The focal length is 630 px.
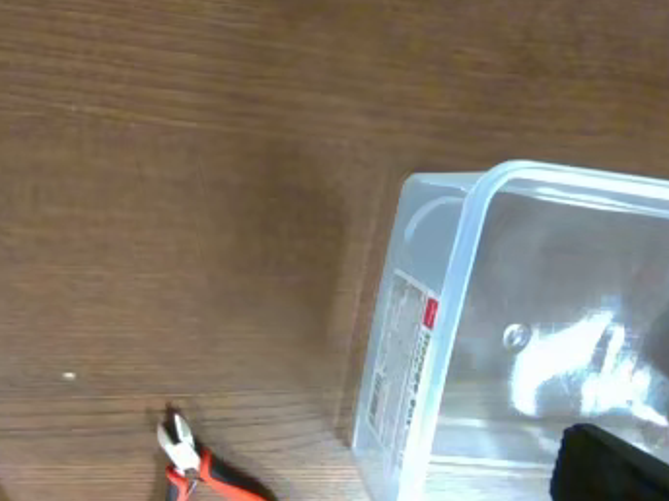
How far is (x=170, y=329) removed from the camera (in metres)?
0.317

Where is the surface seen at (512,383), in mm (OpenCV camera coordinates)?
(101, 76, 378)

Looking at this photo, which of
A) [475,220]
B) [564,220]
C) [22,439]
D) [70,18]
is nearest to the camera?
[475,220]

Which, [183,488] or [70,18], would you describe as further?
[183,488]

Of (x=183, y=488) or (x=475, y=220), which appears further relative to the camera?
(x=183, y=488)

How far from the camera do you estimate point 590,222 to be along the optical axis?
1.219 ft

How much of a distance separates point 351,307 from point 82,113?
168mm

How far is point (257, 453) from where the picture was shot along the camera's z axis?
0.343 meters

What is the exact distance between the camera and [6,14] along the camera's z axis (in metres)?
0.269

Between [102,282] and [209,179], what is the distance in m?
0.074

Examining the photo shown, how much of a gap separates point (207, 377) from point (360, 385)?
0.278 feet

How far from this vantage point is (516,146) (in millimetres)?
351

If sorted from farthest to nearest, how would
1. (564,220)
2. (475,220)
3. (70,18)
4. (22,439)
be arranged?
(564,220), (22,439), (70,18), (475,220)

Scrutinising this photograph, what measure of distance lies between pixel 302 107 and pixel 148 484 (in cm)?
21.4

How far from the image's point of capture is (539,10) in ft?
1.115

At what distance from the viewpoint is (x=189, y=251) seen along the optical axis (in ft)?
1.024

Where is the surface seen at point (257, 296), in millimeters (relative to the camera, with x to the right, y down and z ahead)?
(-41, 24, 326)

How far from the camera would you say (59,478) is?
31.5cm

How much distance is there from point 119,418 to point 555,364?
0.247 meters

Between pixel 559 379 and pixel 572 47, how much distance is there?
187 mm

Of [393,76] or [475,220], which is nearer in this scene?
[475,220]

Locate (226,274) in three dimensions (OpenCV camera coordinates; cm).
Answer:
(-5.6, 1.2, 31.9)

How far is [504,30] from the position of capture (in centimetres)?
33.6
